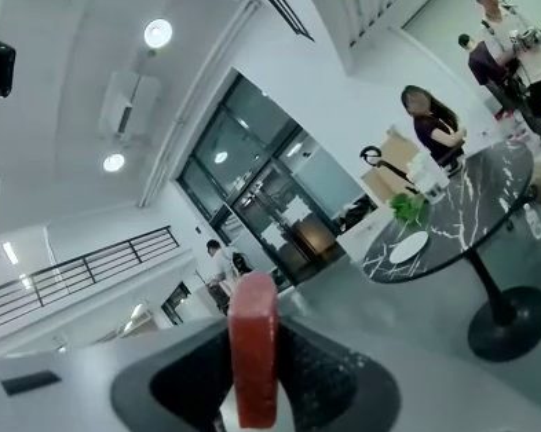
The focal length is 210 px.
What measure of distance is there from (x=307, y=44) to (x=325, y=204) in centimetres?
303.4

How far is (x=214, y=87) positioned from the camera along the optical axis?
4154 millimetres

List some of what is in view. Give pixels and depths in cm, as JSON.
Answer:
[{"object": "plate", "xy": [406, 251], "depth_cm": 65.0}]

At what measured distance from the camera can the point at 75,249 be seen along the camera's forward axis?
151.16 inches

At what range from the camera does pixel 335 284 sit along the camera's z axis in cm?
315.5

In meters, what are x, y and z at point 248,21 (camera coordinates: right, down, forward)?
(-0.389, -4.053, 3.386)

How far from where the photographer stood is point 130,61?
3350 mm

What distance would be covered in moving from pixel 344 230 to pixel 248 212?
2346 millimetres

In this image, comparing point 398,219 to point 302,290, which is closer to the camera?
point 398,219

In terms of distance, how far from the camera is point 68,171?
4022 mm

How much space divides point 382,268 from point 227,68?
4.853 m

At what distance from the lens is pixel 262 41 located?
11.348 feet

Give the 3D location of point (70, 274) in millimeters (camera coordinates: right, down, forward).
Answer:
(-4537, 1359, 3503)

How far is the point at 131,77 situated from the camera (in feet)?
10.463

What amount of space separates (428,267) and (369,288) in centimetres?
198.4

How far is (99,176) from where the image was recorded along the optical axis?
501.7 centimetres

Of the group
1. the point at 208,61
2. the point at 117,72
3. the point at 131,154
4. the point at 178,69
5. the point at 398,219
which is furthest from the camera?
the point at 131,154

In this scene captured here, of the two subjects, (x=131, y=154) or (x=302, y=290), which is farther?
(x=131, y=154)
